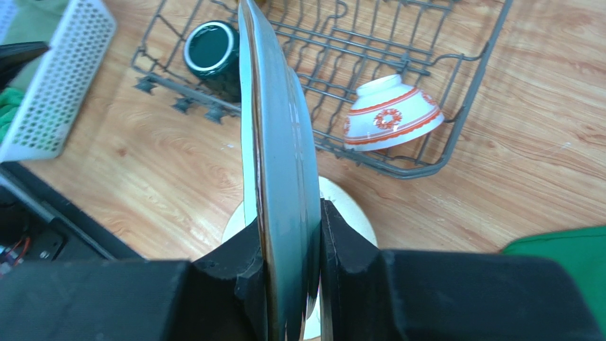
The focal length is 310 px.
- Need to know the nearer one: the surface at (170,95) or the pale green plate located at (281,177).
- The closer one is the pale green plate located at (281,177).
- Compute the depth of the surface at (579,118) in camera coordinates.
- It's 364 mm away.
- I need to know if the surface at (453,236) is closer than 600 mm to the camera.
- Yes
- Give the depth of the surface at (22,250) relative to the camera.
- The depth is 501 mm.
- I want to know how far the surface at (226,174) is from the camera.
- I'd estimate 458 mm.
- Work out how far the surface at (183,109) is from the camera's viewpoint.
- Approximately 465 mm.
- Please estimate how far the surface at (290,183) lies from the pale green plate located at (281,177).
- Approximately 5 mm.
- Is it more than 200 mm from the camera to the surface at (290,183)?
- No
